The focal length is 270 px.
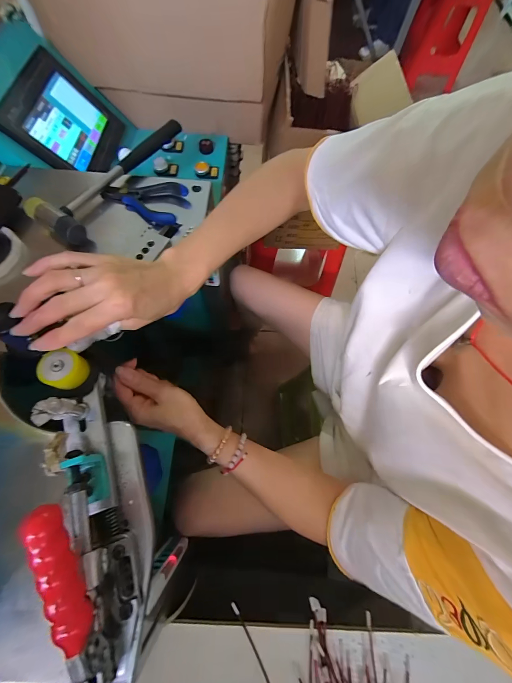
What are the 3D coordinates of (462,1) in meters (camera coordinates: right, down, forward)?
(1.224, -2.015, 1.631)

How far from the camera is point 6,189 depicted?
357mm

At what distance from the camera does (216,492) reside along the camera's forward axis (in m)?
0.434

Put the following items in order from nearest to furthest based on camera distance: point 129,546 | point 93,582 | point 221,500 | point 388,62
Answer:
point 93,582 → point 129,546 → point 221,500 → point 388,62

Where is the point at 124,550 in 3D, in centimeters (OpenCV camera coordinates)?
(-11.0, 17.5, 22.9)

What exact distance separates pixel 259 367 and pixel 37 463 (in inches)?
30.62

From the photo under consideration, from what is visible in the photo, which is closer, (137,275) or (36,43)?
(137,275)

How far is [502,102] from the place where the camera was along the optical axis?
0.580 ft

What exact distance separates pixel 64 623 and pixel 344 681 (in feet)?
1.006

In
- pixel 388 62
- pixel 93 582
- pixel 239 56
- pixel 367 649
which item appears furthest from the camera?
pixel 388 62

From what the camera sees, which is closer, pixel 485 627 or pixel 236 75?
pixel 485 627

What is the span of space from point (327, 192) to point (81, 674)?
1.450ft

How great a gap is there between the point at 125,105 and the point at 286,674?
0.907 metres

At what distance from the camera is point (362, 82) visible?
0.689 m

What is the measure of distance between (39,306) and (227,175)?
586 mm

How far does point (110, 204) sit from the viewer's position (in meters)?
0.402

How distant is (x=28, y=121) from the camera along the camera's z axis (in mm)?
413

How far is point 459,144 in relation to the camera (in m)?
0.197

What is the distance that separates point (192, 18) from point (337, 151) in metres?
0.389

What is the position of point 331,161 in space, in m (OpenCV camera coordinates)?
(0.082, -0.193, 0.295)

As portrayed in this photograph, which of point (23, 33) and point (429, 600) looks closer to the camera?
point (429, 600)

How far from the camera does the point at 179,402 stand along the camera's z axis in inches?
13.76

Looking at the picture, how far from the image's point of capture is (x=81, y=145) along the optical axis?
0.470 metres
